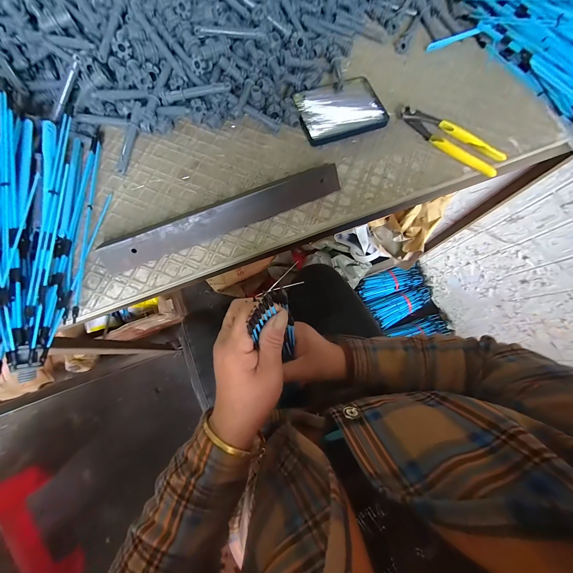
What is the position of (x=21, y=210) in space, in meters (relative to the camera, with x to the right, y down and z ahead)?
(-0.285, -0.082, 0.268)

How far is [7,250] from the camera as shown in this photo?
0.255 metres

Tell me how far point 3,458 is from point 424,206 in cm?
173.8

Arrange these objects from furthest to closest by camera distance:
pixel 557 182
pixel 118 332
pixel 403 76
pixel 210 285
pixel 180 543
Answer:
pixel 210 285, pixel 118 332, pixel 557 182, pixel 403 76, pixel 180 543

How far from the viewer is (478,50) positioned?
0.431 meters

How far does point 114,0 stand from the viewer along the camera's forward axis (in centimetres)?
32.5

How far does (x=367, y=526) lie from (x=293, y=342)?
161mm

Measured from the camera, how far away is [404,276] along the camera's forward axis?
1.045m

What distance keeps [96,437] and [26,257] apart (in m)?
0.984

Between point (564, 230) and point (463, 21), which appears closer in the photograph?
point (463, 21)

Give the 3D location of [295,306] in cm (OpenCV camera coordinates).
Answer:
(2.1, 4.7, 59.2)

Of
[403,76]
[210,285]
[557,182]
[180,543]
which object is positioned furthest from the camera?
[210,285]

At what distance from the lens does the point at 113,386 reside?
0.953 metres

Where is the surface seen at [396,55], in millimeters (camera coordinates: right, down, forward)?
(188, -394, 426)

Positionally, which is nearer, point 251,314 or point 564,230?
point 251,314

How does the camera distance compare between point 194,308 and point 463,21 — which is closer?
point 463,21

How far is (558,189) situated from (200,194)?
0.789 meters

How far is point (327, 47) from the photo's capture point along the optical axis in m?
0.400

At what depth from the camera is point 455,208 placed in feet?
2.756

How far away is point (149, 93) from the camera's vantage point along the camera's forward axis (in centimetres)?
33.9

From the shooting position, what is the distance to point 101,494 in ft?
2.968

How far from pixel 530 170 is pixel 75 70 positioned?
3.068ft

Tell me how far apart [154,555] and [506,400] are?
1.091 feet
